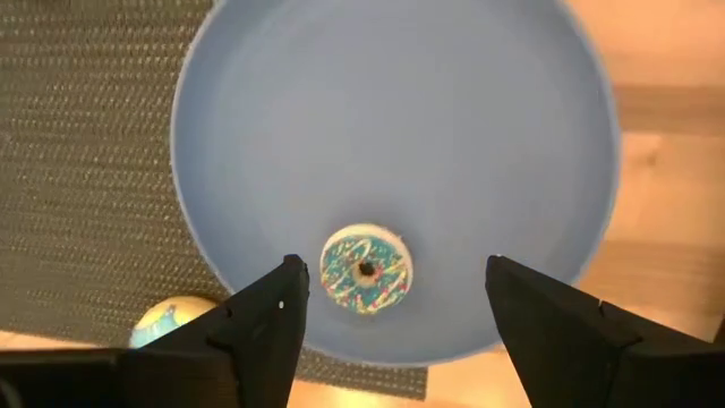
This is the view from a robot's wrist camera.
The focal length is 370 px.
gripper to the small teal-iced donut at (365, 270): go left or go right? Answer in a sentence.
With respect to the fingers, the small teal-iced donut at (365, 270) is located on the left.
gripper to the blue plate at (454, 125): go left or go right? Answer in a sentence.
With respect to the fingers, the blue plate at (454, 125) is located on the right.
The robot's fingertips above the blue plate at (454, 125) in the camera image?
No.
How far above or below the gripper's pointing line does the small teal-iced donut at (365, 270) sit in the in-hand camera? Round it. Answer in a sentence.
Relative to where the jaws point in the wrist view, the small teal-iced donut at (365, 270) is 0.04 meters down.
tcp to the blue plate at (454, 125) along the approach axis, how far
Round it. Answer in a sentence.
In the pointing direction, the distance still to close between the jaws and the blue plate at (454, 125) is 0.07 meters.
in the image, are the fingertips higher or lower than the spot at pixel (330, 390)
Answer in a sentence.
The fingertips are higher in the image.
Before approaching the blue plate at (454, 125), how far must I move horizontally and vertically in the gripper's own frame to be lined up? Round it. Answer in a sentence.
It's 0.03 meters right and 0.03 meters up in the gripper's frame.
